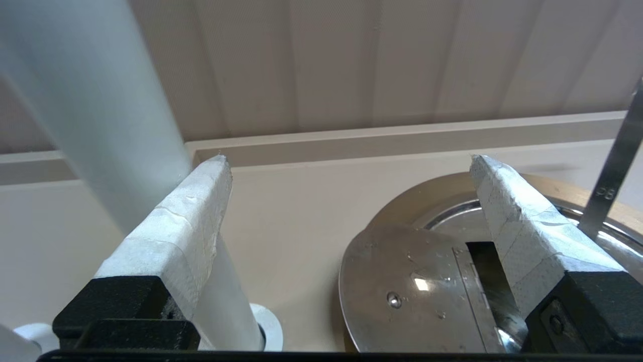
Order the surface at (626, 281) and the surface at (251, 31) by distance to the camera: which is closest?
surface at (626, 281)
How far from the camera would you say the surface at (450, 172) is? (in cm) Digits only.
37
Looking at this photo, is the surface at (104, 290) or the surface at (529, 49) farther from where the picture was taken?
surface at (529, 49)
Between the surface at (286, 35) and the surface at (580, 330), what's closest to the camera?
surface at (580, 330)
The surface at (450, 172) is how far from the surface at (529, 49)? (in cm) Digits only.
15
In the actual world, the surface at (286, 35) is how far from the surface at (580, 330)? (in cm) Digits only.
33
